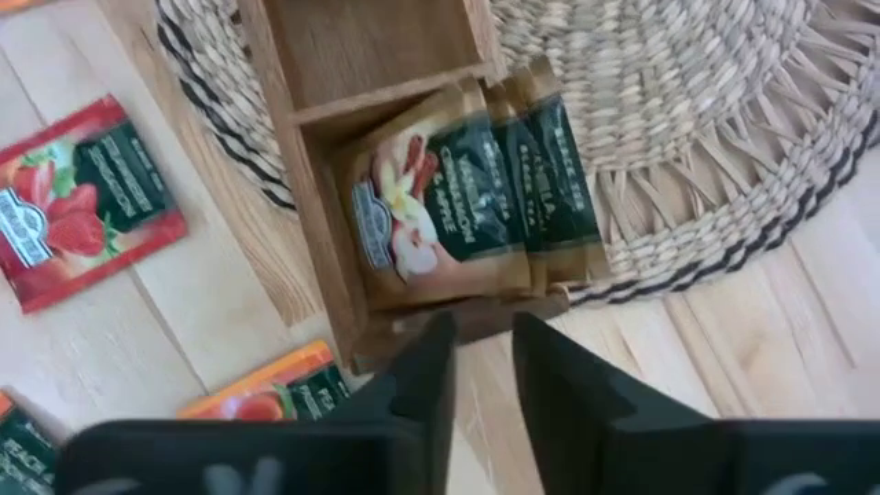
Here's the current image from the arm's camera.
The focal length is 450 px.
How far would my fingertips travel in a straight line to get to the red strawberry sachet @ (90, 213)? Approx. 17.9 centimetres
